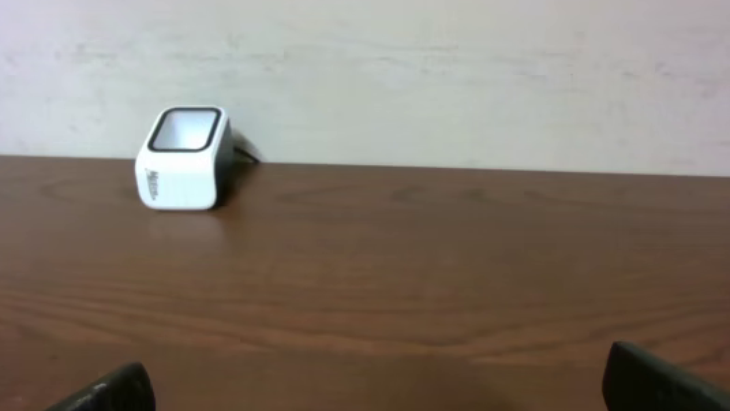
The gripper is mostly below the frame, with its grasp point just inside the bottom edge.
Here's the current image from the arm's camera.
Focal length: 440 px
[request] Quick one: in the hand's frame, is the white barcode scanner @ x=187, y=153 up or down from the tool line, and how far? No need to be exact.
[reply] Down by 5 cm
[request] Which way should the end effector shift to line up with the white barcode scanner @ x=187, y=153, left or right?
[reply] Left
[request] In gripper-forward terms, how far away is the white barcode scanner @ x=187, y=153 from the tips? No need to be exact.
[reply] 40 cm
